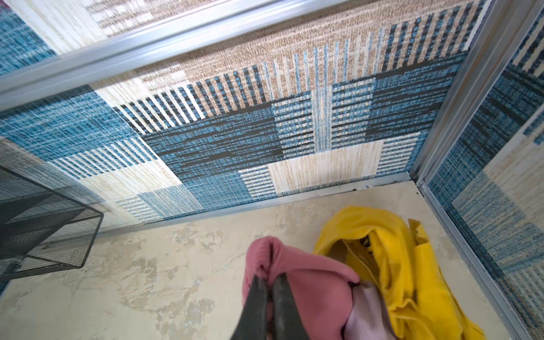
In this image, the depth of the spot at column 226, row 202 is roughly 21.0 inches.
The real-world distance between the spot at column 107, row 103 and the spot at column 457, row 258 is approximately 25.4 inches.
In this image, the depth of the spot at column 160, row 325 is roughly 15.2 inches.
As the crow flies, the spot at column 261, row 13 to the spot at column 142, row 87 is 8.2 inches.
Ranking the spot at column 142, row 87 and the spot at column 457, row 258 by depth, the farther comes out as the spot at column 457, row 258.
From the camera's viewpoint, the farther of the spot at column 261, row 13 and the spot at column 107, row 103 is the spot at column 107, row 103.
